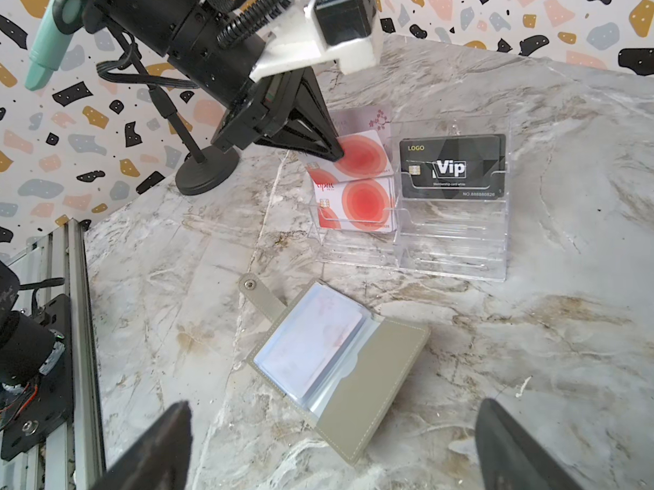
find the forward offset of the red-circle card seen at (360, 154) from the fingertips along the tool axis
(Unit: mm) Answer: 268
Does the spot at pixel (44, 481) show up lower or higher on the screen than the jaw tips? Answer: lower
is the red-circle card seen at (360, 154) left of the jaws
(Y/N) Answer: N
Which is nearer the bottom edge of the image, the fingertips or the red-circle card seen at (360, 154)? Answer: the fingertips
